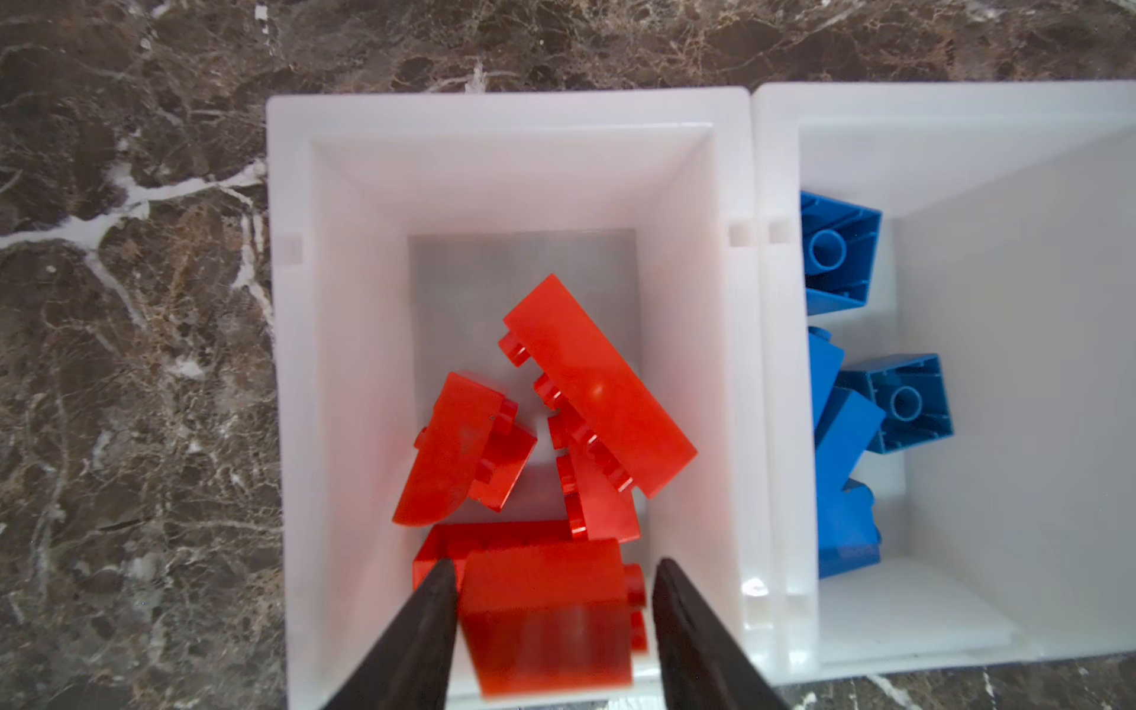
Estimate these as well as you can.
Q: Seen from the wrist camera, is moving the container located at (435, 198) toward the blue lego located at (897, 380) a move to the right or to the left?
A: Right
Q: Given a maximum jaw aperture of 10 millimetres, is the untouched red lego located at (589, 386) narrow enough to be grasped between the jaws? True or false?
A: False
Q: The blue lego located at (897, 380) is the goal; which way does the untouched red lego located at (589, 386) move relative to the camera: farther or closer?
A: Farther
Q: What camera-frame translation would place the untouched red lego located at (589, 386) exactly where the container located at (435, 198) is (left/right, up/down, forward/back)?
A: 49 millimetres to the left / 57 millimetres up / 22 millimetres forward
